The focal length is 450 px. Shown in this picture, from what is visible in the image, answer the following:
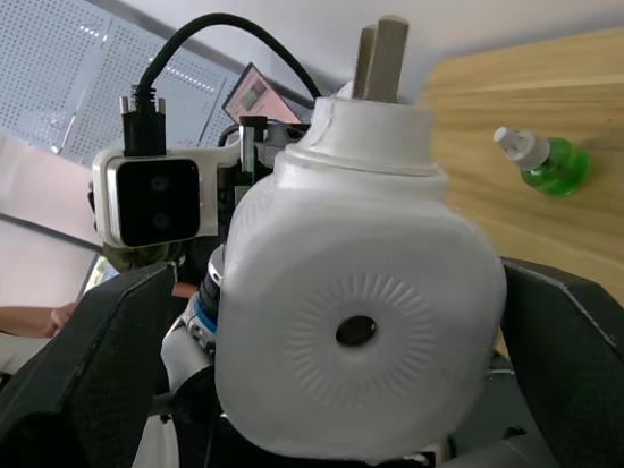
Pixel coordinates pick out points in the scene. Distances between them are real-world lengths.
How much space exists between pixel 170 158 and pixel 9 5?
4.753 feet

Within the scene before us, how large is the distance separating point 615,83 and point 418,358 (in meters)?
0.383

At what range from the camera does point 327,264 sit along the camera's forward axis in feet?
0.258

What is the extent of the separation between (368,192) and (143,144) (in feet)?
0.465

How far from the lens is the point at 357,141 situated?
8.0 centimetres

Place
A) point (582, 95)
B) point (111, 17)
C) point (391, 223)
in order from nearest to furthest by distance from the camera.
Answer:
point (391, 223)
point (582, 95)
point (111, 17)

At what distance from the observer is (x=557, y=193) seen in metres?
0.360

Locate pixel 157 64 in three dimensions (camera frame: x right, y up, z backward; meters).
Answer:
(-0.070, 0.077, -0.196)

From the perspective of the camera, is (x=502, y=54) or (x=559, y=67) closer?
(x=559, y=67)

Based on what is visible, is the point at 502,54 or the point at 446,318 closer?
the point at 446,318

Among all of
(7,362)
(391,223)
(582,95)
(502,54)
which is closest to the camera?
(391,223)

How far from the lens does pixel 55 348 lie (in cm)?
6.4

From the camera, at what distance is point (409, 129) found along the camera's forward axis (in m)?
0.079

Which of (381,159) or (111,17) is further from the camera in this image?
(111,17)

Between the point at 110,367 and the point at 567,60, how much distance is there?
47.8 centimetres

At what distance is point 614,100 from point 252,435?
0.394 m

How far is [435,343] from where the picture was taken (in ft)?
0.279

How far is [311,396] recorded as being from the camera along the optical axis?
88 millimetres

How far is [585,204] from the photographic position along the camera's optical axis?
339 millimetres

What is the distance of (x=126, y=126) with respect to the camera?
0.187 m

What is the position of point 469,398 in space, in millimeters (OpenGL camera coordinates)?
(32, -33, -91)

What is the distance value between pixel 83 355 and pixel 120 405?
0.050ft

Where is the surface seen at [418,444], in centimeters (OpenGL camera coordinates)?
(2.2, -4.3, -9.2)
